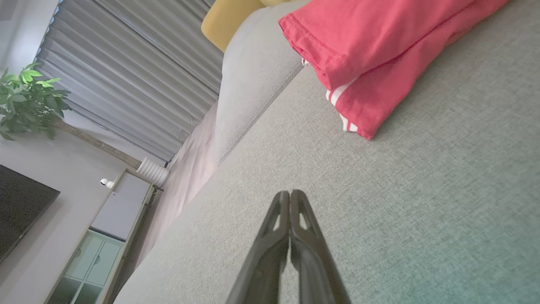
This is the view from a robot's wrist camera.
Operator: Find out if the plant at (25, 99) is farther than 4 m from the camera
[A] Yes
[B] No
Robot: B
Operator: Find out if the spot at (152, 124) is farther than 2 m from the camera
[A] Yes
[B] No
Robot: A
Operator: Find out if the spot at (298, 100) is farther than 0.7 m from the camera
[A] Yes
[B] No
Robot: B
